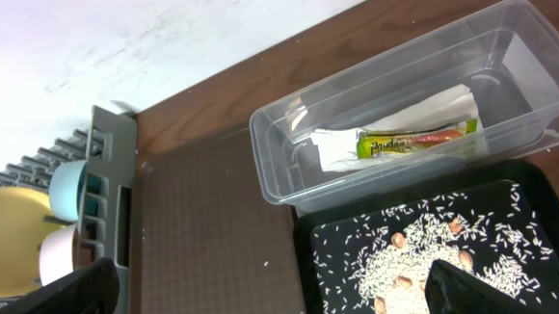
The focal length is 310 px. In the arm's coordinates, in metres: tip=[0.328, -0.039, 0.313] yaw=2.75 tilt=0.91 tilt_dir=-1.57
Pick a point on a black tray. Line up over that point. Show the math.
Black tray: at (516, 171)
Going straight down, the gripper lands at: (388, 297)
Error right in the image ≈ 0.150 m
Error up in the image ≈ 0.128 m
Image right, in the arm's axes = (cos(yaw), sin(yaw)) = (cos(2.75), sin(2.75)) = (-0.924, 0.382)
Image up, in the arm's axes = (-sin(yaw), cos(yaw)) = (-0.382, -0.924)
Move = error right · image right + error up · image up = 0.150 · (-0.924, 0.382) + 0.128 · (-0.382, -0.924) = (-0.187, -0.061) m
Target = tip + move = (0.328, -0.039) + (-0.187, -0.061) = (0.141, -0.100) m
Distance to move = √((-0.187)² + (-0.061)²) = 0.197 m
Already lined up (within 0.02 m)? 0.197 ≥ 0.02, so no
